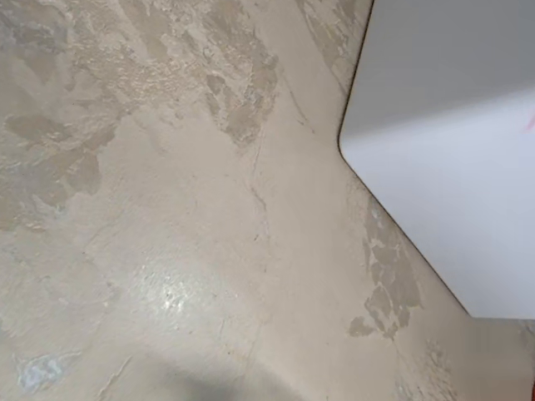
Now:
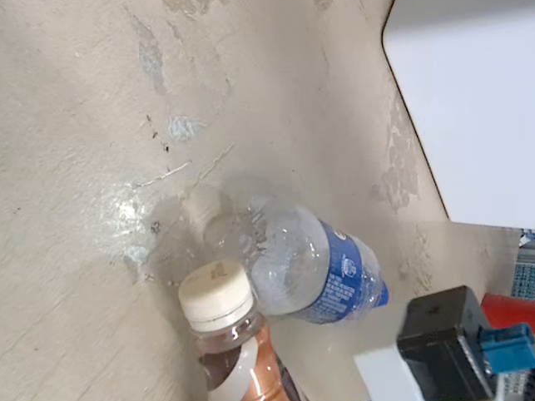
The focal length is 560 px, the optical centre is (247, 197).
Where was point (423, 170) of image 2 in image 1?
[422, 273]
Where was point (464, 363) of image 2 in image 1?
moved
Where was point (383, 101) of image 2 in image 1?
[353, 216]
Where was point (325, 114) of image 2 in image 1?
[269, 265]
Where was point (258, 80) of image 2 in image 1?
[158, 265]
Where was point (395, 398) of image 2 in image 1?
out of view
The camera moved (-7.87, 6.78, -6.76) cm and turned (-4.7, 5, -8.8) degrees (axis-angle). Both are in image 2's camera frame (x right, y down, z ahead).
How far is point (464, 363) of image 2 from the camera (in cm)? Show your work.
Match in image 1: it moved, so can't triangulate
Estimated depth ≈ 19.4 cm
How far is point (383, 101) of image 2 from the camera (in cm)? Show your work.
Match in image 1: (353, 216)
Lens distortion: small, but non-square pixels can throw off triangulation
Estimated depth ≈ 49.7 cm
